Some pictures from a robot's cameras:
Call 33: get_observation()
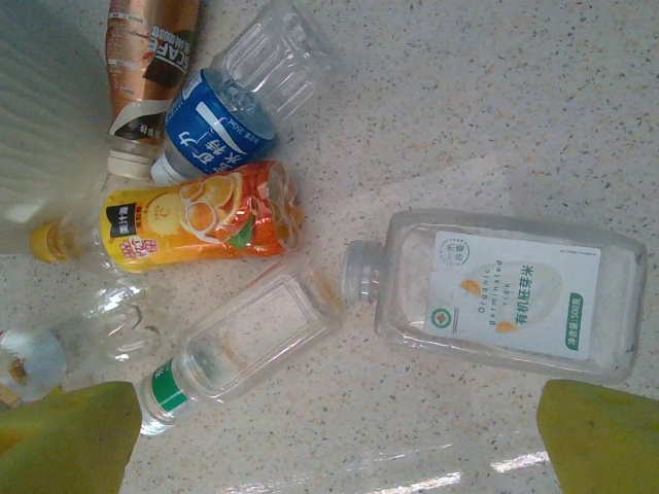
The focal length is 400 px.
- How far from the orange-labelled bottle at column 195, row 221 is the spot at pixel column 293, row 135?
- 0.10 metres.
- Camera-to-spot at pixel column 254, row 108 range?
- 0.26 metres.
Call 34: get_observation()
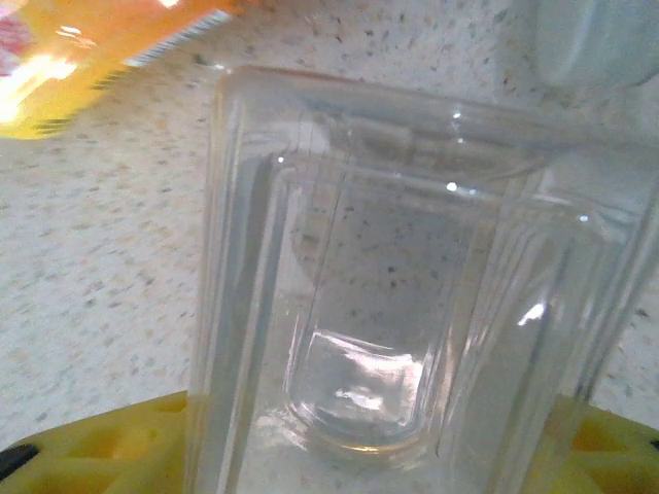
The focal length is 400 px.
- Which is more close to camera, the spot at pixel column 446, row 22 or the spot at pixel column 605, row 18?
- The spot at pixel column 605, row 18.
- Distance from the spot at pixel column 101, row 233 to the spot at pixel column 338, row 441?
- 0.13 metres.
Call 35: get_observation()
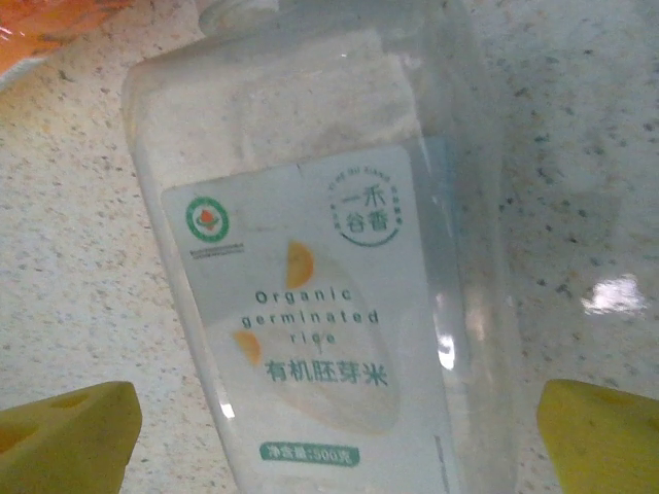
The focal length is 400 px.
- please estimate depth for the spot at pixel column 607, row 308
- 0.12 metres.
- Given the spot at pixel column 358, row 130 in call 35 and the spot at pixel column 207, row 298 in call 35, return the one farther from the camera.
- The spot at pixel column 207, row 298 in call 35.
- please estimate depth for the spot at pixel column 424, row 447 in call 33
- 0.28 metres.
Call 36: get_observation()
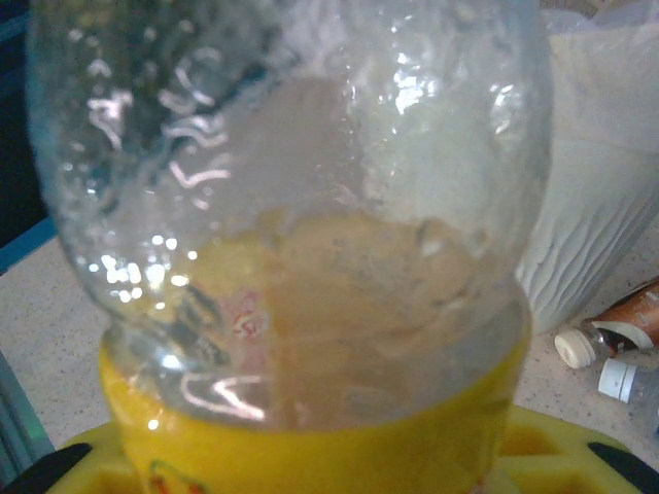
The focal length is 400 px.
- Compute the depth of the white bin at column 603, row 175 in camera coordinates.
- 0.21 metres.
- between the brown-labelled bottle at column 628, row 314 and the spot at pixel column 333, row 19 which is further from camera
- The brown-labelled bottle at column 628, row 314.
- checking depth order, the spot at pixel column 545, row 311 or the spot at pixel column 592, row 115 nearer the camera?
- The spot at pixel column 592, row 115.
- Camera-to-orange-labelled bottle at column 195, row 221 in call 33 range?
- 0.26 metres.
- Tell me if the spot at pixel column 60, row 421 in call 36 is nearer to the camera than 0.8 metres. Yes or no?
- Yes.
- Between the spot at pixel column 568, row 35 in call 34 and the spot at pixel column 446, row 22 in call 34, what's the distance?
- 0.05 metres.
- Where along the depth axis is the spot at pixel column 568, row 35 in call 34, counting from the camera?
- 0.08 metres.
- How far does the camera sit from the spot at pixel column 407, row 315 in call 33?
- 0.23 metres.
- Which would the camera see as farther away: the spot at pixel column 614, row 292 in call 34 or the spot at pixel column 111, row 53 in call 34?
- The spot at pixel column 614, row 292 in call 34.
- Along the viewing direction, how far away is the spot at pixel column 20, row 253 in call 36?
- 0.63 metres.
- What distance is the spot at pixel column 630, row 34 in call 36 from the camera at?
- 0.15 metres.
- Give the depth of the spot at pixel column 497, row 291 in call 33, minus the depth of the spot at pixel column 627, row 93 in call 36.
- 0.06 metres.
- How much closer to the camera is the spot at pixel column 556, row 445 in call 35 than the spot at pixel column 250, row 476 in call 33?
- 0.22 metres.
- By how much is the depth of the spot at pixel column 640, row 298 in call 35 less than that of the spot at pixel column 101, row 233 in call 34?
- 0.05 metres.
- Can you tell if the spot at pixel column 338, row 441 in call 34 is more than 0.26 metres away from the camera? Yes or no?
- No.
